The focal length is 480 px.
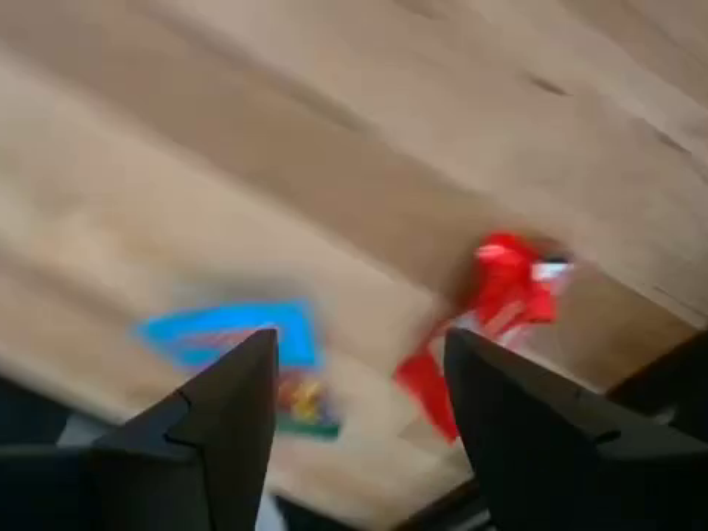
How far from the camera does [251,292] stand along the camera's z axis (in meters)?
0.225

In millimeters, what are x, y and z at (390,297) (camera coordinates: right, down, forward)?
(16, 14, 214)

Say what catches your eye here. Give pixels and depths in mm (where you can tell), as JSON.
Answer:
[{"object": "red candy", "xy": [500, 319], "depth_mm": 202}, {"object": "blue-green packet", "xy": [235, 338]}]

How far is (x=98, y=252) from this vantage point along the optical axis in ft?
0.732

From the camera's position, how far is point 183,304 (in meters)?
0.237

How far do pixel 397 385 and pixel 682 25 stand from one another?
18.3cm

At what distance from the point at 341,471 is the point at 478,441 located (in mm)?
241

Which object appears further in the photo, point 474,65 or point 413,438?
point 413,438

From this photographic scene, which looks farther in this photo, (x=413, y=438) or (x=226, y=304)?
(x=413, y=438)

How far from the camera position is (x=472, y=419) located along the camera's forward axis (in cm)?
9.2

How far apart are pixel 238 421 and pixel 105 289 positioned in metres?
0.203

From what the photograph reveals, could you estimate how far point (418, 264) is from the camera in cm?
20.1

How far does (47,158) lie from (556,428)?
21.4 cm

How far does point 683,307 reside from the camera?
0.194 metres

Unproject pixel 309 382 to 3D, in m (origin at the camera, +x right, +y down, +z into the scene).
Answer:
(-0.024, 0.063, 0.256)

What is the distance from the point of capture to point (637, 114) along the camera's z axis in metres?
0.155

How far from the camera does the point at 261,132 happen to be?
6.89 inches

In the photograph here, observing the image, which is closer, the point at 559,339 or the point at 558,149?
the point at 558,149
